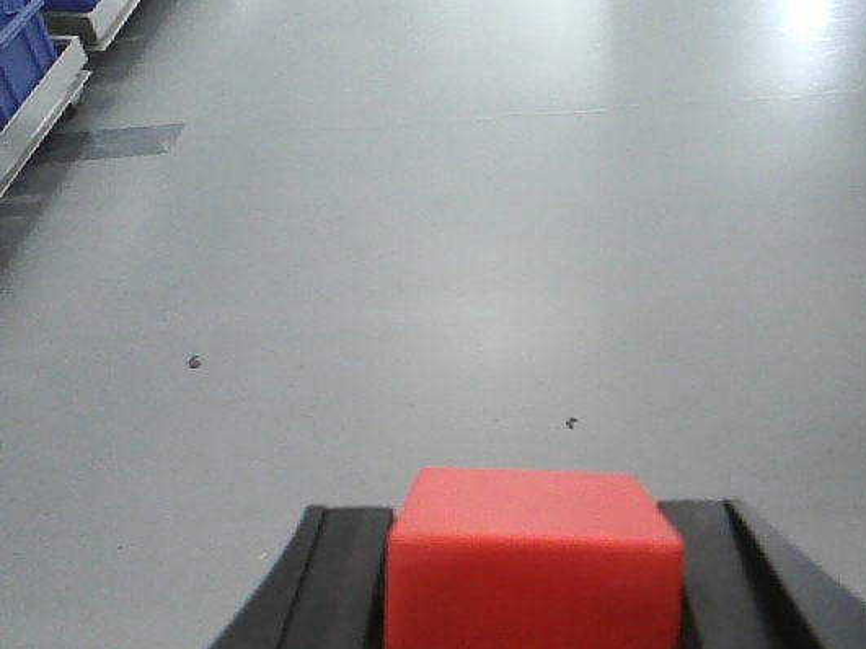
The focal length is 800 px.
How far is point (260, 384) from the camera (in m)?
1.49
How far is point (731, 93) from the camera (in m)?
2.07
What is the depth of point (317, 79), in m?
2.33
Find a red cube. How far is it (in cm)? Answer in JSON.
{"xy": [534, 581], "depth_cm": 9.0}
